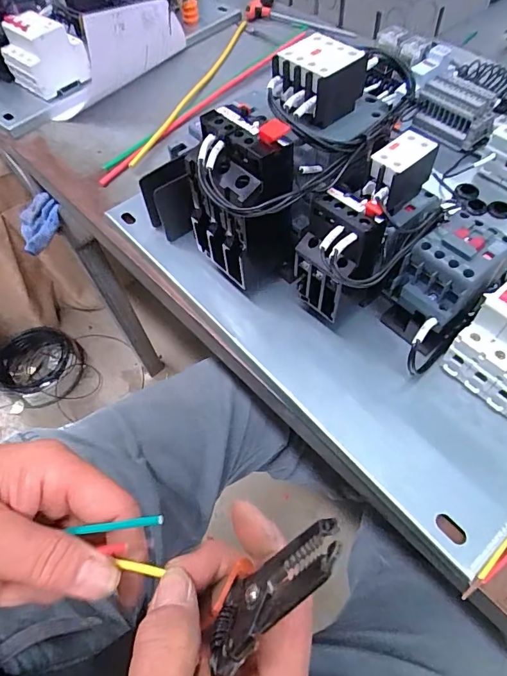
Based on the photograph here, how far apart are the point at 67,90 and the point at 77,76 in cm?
2.3

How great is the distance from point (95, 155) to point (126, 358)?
645 mm

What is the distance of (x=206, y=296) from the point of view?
0.37 m

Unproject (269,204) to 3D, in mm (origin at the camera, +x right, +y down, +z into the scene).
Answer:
(10, -85, 273)

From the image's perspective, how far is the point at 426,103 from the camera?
452 mm

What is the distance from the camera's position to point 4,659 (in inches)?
11.01

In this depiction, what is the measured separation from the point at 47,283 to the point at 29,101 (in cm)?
61.7

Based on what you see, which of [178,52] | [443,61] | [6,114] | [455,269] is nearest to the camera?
[455,269]

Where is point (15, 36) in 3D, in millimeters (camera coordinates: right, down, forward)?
(-283, -359, 513)

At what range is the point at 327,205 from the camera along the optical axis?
277 mm

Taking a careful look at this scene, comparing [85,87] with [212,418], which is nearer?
[212,418]

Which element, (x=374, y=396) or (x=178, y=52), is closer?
(x=374, y=396)

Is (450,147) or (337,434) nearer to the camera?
(337,434)

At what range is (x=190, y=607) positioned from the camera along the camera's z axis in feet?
0.63

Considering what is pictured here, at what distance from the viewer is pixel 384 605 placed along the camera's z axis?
0.42 metres

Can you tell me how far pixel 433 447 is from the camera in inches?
11.62

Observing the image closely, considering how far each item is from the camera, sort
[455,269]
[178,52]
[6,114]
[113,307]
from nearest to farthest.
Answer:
[455,269]
[6,114]
[178,52]
[113,307]

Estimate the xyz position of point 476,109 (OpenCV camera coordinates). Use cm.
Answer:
(22.0, -22.6, 42.5)

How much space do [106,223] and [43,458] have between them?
28.4 centimetres

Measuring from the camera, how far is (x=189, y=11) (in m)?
0.63

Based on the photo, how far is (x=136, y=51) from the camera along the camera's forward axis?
1.824ft

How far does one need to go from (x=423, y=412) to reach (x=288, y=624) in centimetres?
18.5

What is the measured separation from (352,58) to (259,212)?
0.12 meters
